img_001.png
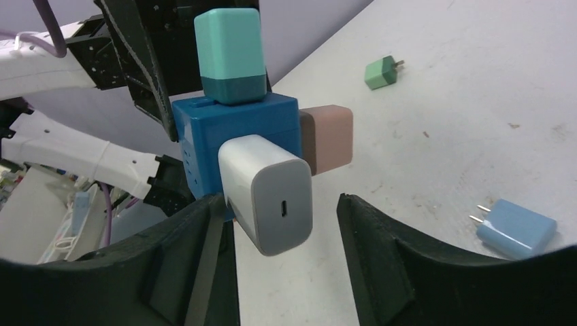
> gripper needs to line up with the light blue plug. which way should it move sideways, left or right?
right
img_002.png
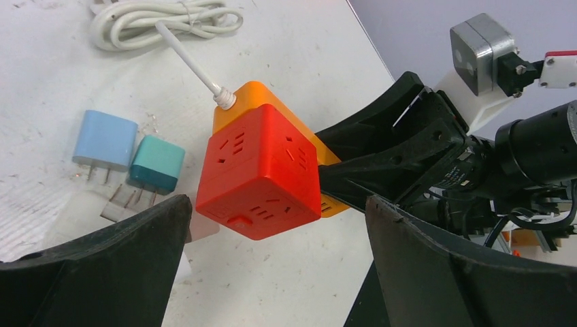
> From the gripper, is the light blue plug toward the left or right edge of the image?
left
